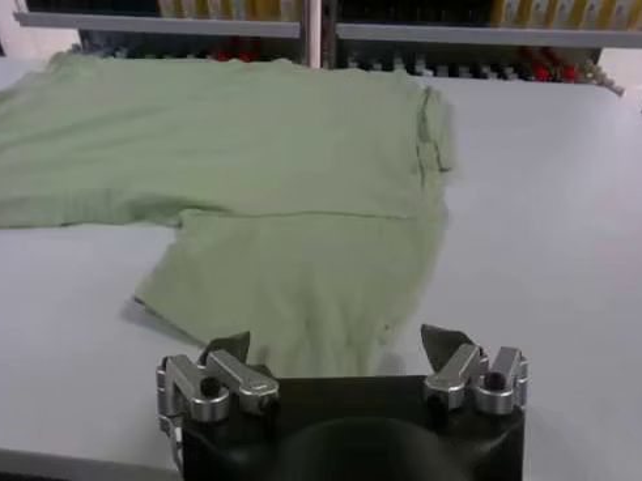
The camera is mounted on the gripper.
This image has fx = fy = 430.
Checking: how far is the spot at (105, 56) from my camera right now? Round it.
Approx. 144 cm.

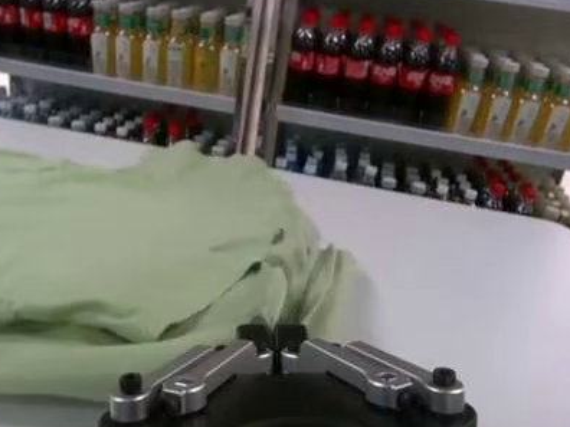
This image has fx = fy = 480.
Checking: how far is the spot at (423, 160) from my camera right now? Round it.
Approx. 150 cm.

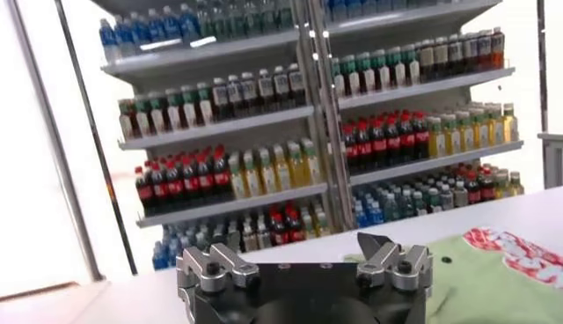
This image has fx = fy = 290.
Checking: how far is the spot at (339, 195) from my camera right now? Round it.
Approx. 127 cm.

